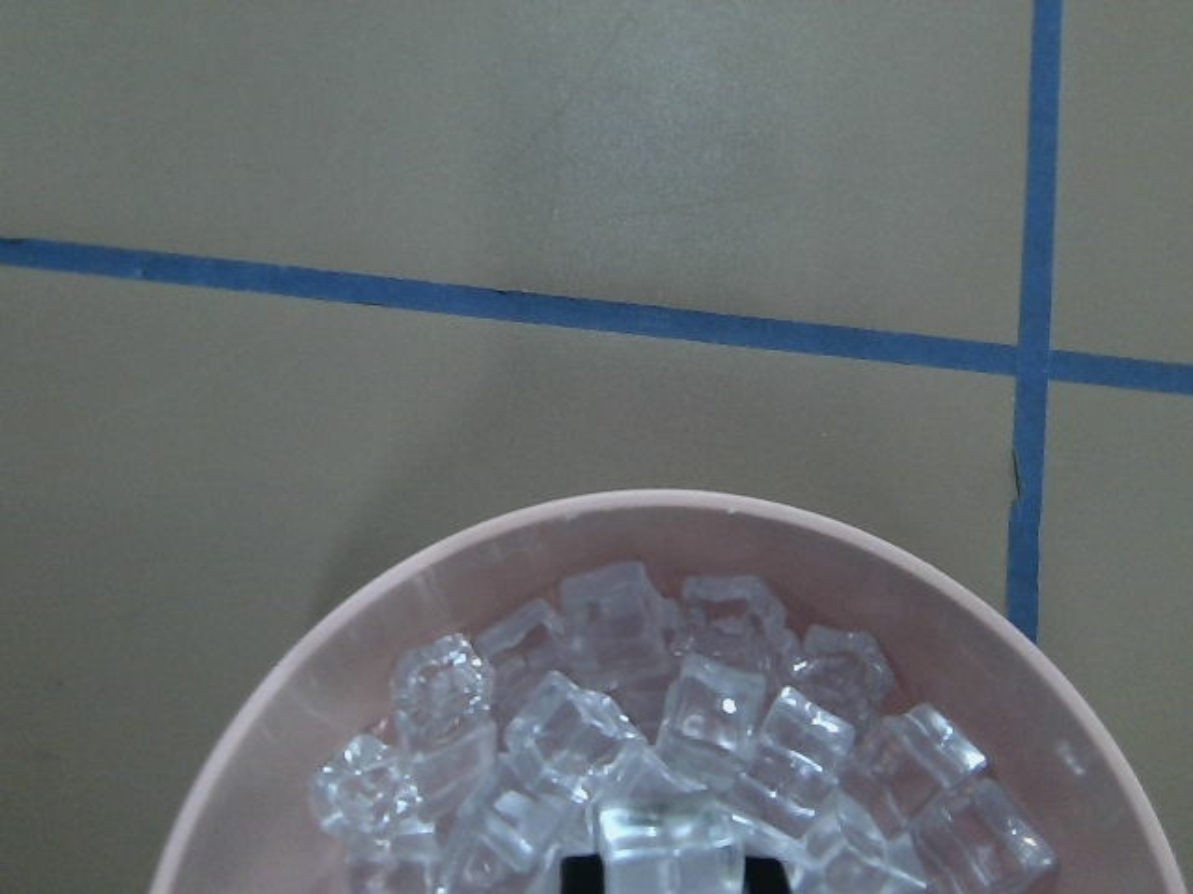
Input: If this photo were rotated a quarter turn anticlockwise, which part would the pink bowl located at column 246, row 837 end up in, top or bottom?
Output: Bottom.
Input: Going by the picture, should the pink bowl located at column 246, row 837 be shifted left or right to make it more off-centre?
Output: Left.
